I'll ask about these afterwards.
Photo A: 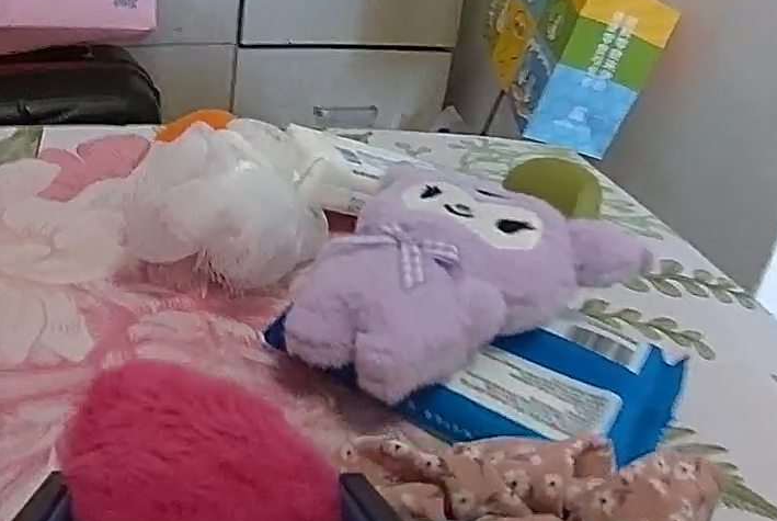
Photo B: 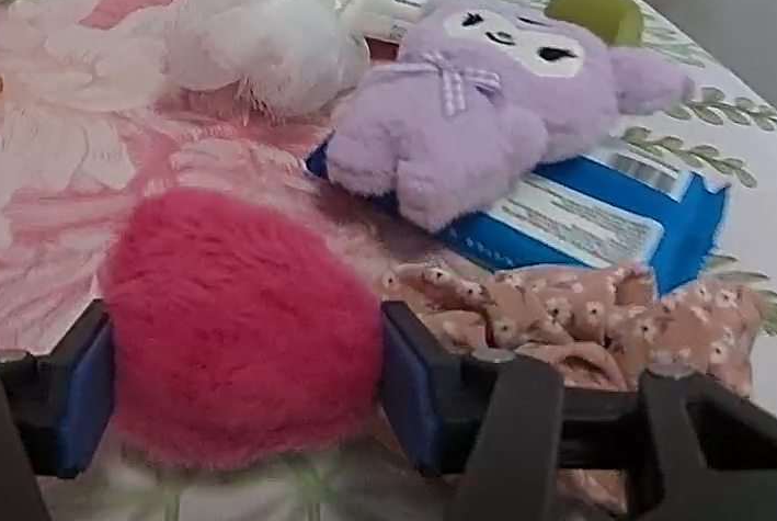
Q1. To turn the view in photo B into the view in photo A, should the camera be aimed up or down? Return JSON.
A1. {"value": "up"}

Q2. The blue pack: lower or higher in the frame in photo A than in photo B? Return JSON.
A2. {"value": "lower"}

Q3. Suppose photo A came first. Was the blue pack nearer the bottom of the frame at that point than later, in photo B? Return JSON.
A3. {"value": "yes"}

